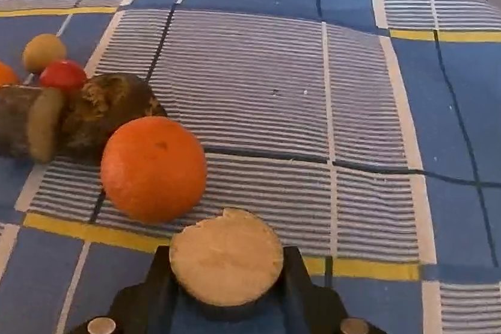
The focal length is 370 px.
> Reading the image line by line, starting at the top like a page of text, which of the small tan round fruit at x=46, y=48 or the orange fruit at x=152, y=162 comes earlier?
the small tan round fruit
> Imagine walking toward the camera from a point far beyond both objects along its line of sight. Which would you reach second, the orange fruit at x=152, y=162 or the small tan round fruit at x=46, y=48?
the orange fruit
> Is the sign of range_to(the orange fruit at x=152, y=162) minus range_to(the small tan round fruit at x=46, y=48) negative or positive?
negative
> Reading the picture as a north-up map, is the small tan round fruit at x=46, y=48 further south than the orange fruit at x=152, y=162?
no
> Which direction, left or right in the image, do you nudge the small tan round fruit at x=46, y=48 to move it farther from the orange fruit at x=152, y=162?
left
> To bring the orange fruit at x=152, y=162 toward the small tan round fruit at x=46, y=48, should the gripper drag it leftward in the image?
yes
